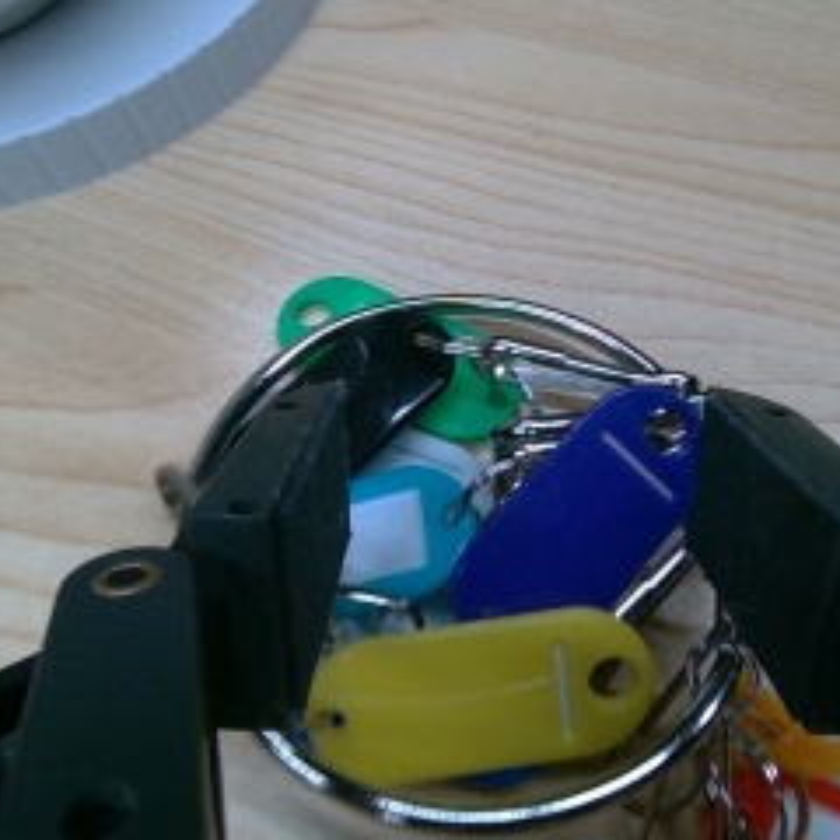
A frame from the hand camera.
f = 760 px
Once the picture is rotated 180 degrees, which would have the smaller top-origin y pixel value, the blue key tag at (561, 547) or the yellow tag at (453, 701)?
the yellow tag
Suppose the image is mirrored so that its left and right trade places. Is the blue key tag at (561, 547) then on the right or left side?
left
